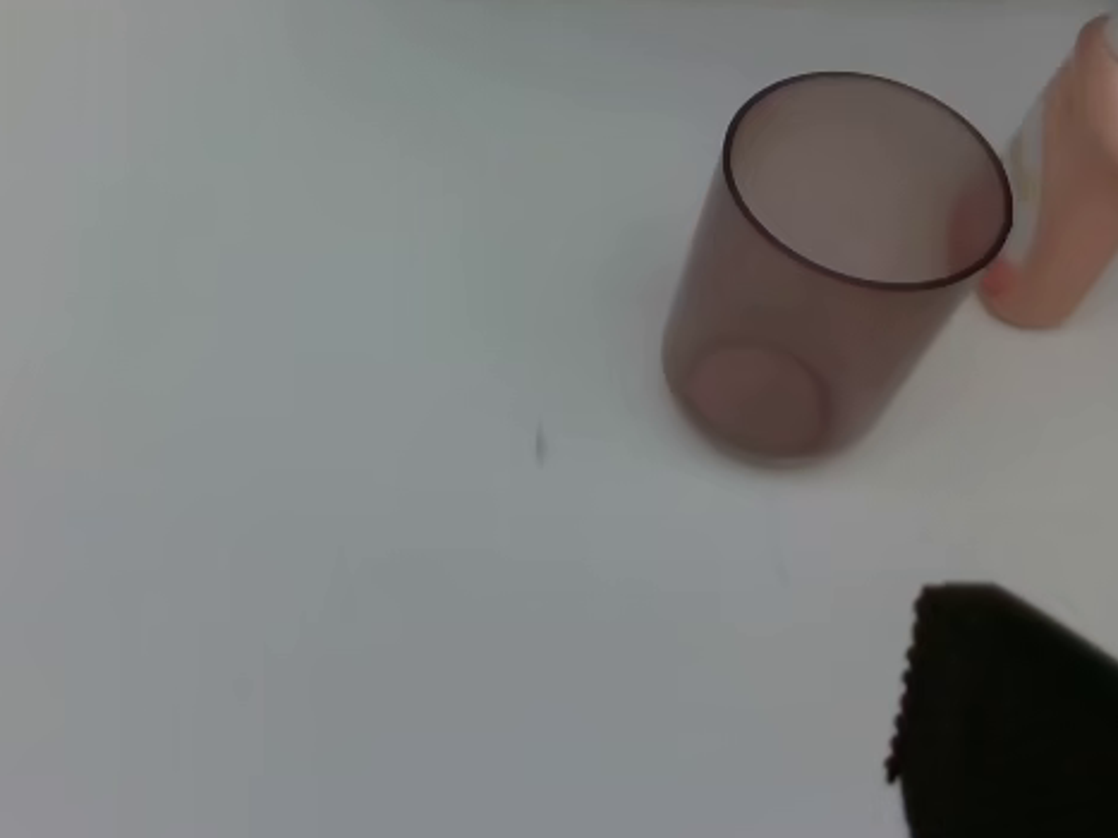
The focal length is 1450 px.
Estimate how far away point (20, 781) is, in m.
0.37
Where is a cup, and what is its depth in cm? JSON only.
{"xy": [827, 281], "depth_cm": 35.6}
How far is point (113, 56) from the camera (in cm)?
53.0
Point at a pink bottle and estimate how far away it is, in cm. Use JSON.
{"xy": [1071, 207], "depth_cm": 43.4}
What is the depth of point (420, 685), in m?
0.39
